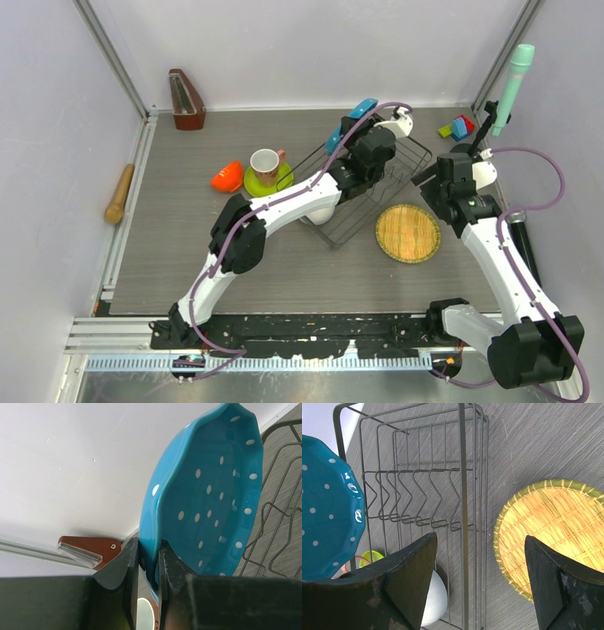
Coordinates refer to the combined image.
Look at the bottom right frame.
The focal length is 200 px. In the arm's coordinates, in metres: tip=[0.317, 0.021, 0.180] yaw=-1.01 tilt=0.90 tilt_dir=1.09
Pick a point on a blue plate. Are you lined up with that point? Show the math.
Blue plate: pixel (315, 507)
Where the gripper would land if lowered straight down: (541, 516)
Gap right in the image ≈ -0.271 m
Gap up in the image ≈ 0.011 m
Image right, in the arm's axes = (cos(yaw), sin(yaw)) = (cos(-1.01), sin(-1.01)) = (0.532, -0.847)
Image up, in the arm's axes = (-sin(yaw), cos(yaw)) = (0.847, 0.532)
Move = gap right · image right + gap up · image up = -0.271 · (0.532, -0.847) + 0.011 · (0.847, 0.532) = (-0.135, 0.235) m
Goal = tip + move = (0.317, 0.021) + (-0.135, 0.235) = (0.182, 0.256) m
Distance to move = √((-0.135)² + 0.235²) = 0.271 m
Lined up (within 0.02 m)? 0.271 ≥ 0.02, so no
